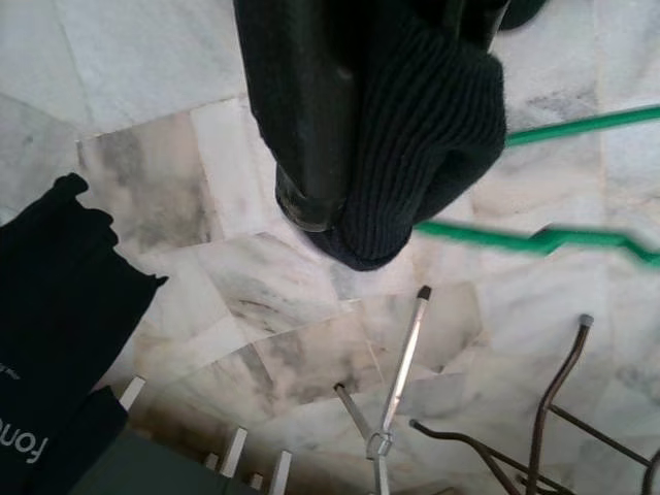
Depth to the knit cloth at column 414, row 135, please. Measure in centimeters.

about 6.2 centimeters

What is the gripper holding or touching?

It appears to be holding a dark, ribbed knit cloth.

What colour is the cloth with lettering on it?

Black, with pale lettering

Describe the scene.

A dark ribbed cloth is in front of the camera, above a pale marble-look tiled floor. Another black cloth with pale lettering is at the left, and green bars are at the right. Several metal legs or bars in silver, white and brown can be seen along the bottom.

